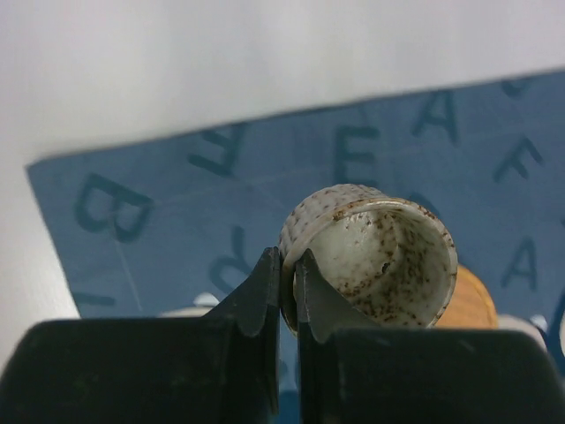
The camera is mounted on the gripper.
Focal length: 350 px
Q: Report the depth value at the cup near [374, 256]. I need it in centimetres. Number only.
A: 16.6
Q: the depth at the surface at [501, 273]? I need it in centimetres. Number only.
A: 36.5
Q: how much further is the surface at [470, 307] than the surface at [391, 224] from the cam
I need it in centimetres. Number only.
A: 18.5
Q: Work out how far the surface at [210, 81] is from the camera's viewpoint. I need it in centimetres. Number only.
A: 28.1
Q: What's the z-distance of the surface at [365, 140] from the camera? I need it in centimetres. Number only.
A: 31.4
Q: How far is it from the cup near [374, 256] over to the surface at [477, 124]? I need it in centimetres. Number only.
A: 24.6
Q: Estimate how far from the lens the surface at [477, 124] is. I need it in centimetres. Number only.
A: 33.5
